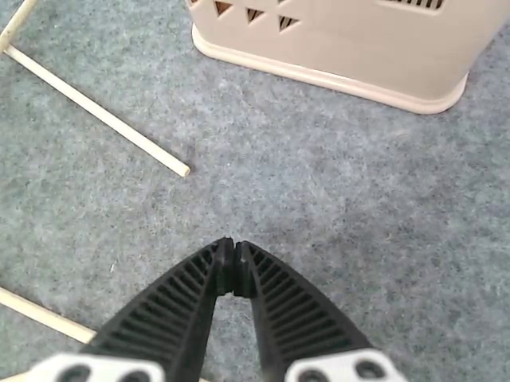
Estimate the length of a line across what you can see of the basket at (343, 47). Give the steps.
Physical span ≈ 12.7 cm
Opposite edges: (211, 57), (476, 57)
Apparent span = 476 - 211 = 265 px
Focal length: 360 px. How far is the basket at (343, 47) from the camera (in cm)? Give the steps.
Distance = focal length * physical span / apparent span = 360 * 12.7 / 265 = 17.3 cm
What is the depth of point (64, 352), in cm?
15.4
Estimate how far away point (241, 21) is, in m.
0.169
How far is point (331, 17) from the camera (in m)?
0.147
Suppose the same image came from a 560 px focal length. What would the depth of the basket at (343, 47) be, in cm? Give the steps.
Distance = focal length * physical span / apparent span = 560 * 12.7 / 265 = 26.8 cm
